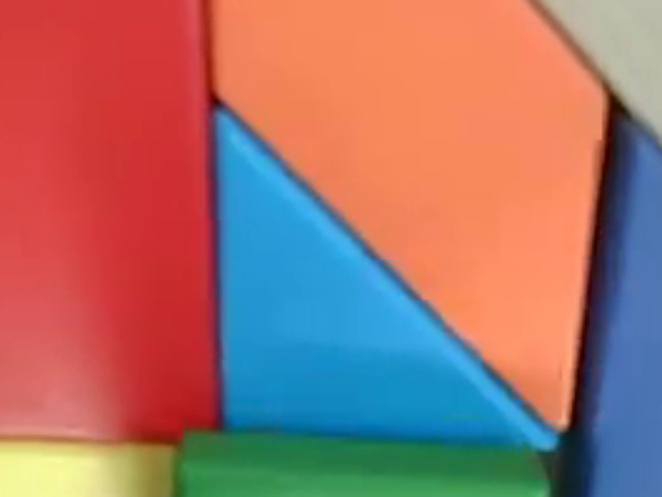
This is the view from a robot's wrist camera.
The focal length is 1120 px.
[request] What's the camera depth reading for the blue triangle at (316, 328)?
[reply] 11.2 centimeters
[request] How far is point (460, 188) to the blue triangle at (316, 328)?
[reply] 2.0 centimeters
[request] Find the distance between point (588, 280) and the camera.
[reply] 11.1 centimeters
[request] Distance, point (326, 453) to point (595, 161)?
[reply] 3.8 centimeters
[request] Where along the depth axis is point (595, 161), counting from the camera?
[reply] 10.7 centimeters
